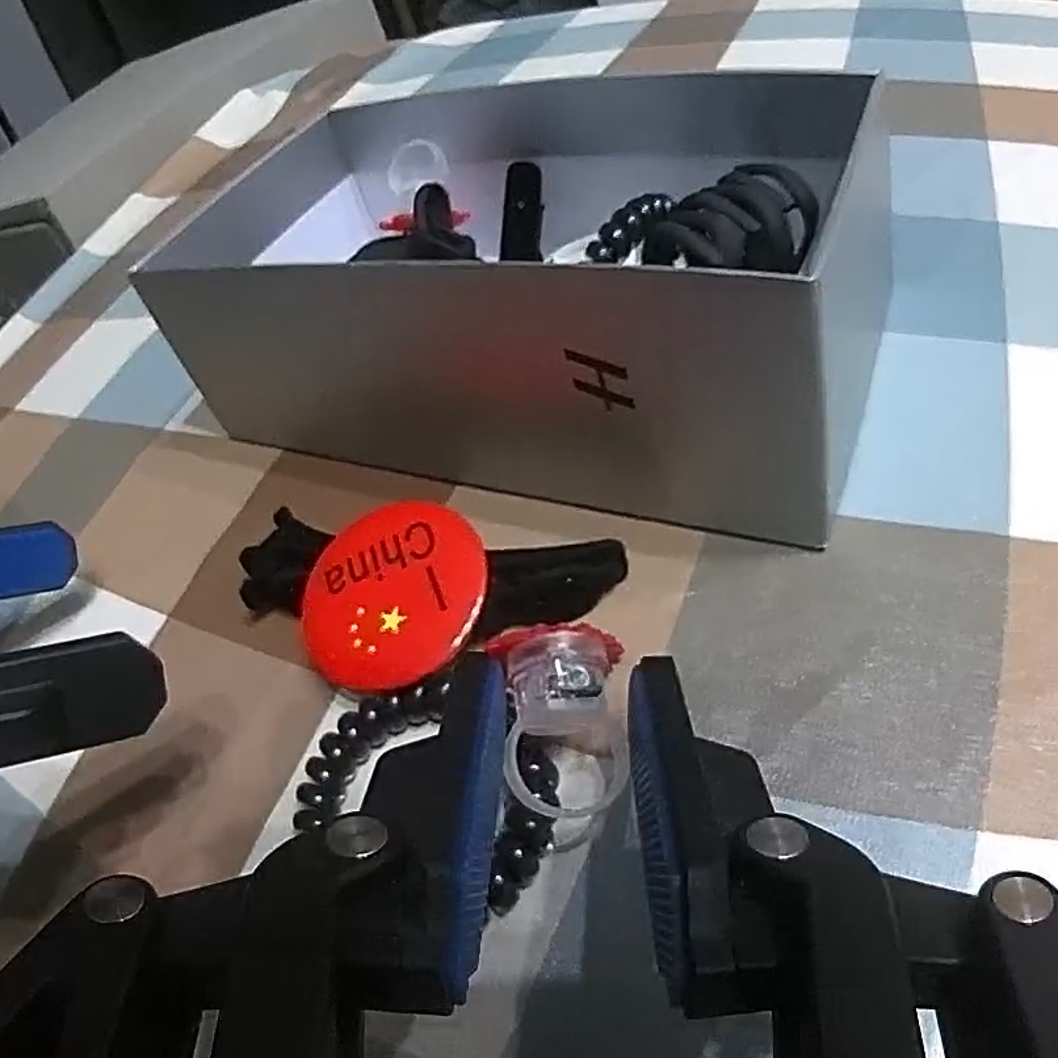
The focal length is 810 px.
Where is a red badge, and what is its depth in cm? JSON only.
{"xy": [397, 591], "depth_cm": 15.8}
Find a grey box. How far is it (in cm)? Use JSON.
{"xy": [680, 395], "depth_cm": 14.3}
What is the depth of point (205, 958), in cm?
6.4
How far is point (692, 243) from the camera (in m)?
0.168
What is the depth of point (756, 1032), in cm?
10.0
